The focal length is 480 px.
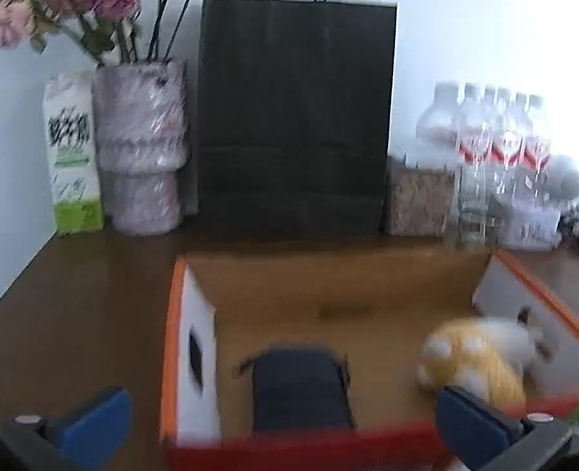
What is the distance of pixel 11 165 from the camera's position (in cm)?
71.9

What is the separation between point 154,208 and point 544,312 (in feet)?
1.68

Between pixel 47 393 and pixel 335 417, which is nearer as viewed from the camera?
pixel 335 417

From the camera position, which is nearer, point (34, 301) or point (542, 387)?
point (542, 387)

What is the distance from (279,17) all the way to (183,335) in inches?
17.02

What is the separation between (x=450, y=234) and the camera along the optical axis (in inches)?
27.54

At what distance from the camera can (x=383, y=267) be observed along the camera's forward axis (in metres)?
0.47

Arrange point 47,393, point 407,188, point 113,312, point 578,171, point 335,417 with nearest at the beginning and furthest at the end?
point 335,417
point 47,393
point 113,312
point 407,188
point 578,171

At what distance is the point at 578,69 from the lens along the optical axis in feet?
2.30

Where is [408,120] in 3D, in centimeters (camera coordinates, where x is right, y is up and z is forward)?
(19.1, 18.5, 73.9)

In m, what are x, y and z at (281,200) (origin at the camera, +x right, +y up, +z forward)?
(-0.011, 0.048, 0.653)

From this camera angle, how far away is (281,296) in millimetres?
468

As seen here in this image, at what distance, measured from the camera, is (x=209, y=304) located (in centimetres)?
46.0

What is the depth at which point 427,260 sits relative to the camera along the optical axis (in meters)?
0.47

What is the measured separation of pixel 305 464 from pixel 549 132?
2.381 ft

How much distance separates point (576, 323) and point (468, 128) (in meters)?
0.43

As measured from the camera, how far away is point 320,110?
2.016 feet

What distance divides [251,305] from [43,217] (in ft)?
1.62

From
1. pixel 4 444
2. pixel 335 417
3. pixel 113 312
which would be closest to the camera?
pixel 4 444

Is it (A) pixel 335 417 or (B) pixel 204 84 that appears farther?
(B) pixel 204 84

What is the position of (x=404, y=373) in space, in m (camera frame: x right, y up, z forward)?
(0.102, -0.121, 0.403)

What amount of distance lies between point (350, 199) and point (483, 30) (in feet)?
1.20

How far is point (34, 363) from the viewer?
39.0 cm
